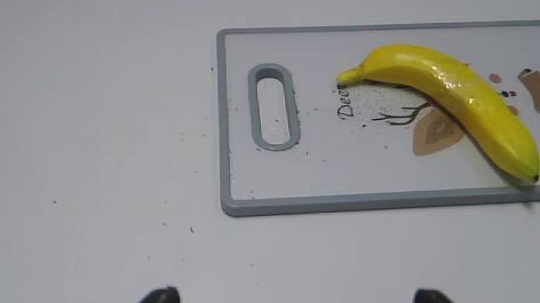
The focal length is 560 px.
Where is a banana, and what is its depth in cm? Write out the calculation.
Location: (421, 68)
Edge pixels: (367, 56), (535, 145)
Size in pixels = √((535 − 367)² + (145 − 56)²) = 190 px
Real size ≈ 16.0 cm
Depth = focal length × real size ÷ size in pixels = 560 × 16.0 ÷ 190 = 47.2 cm
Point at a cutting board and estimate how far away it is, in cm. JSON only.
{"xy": [309, 146], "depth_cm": 45.6}
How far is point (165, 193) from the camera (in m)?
0.425
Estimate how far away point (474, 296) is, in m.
0.379
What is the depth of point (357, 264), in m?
0.391
